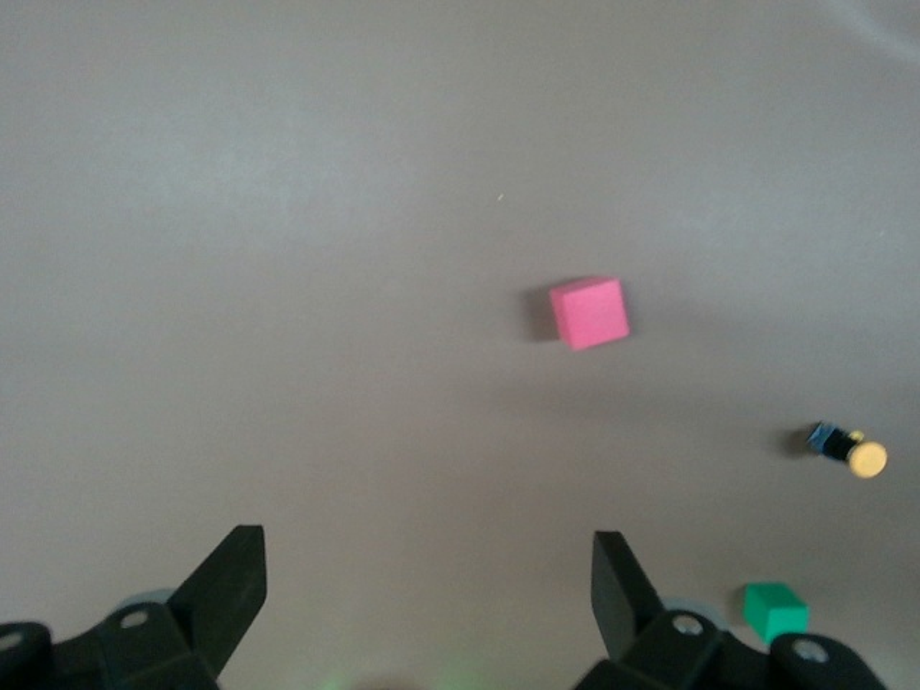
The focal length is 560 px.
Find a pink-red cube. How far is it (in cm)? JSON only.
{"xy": [590, 308], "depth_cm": 56.4}
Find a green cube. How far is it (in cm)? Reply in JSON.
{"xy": [774, 611], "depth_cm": 65.9}
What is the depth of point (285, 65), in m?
0.560
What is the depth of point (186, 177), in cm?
57.7
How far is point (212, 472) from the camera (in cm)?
64.3
